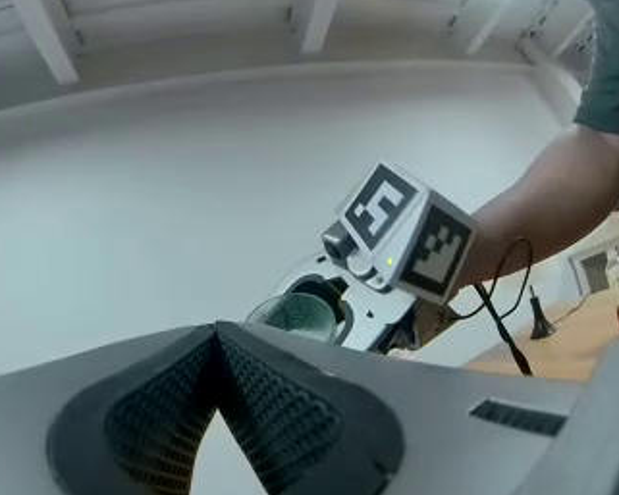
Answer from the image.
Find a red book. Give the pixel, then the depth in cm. not in the image
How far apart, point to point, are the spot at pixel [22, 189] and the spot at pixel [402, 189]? 190.1 cm
